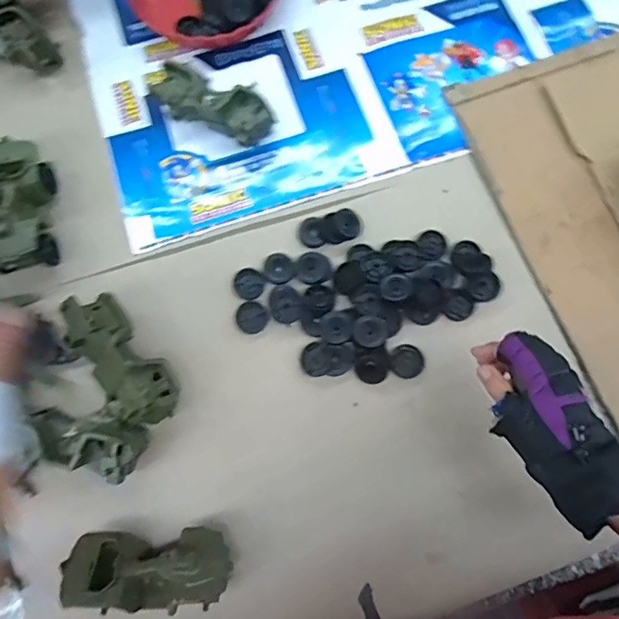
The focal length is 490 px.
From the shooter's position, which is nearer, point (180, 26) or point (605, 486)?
point (605, 486)

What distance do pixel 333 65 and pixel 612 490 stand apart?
0.688 metres

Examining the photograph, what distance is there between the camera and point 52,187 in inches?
28.54

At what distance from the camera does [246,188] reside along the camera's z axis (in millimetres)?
727

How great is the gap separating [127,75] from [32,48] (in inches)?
5.38

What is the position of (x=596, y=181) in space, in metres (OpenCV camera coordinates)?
(0.404, -0.180, 0.698)

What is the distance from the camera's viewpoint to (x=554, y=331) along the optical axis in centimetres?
64.5

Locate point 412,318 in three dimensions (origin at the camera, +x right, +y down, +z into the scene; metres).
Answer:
(0.135, 0.011, 0.645)

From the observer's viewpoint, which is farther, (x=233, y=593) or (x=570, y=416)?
(x=233, y=593)

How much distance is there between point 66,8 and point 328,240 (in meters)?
0.599

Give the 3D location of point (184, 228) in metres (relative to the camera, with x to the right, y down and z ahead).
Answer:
(-0.178, -0.115, 0.705)

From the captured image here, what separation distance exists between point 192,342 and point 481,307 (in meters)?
0.387

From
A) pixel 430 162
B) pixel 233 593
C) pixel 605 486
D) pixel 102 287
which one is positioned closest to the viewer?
pixel 605 486

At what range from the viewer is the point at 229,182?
28.72 inches

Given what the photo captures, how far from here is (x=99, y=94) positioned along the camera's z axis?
2.529 ft

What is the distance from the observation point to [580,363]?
2.099 ft

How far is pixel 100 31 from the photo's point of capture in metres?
0.807

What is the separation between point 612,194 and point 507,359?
374mm

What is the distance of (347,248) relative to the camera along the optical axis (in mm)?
686

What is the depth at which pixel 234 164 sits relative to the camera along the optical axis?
2.424 ft

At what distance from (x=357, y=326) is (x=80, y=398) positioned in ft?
1.199

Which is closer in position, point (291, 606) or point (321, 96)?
point (291, 606)

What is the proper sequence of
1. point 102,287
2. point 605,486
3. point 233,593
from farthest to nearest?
1. point 102,287
2. point 233,593
3. point 605,486
